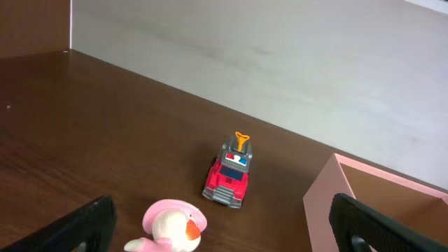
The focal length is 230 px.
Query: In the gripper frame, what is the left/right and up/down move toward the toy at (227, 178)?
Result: 0.5 centimetres to the right and 12.9 centimetres down
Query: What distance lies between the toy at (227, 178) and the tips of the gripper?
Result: roughly 22.0 centimetres
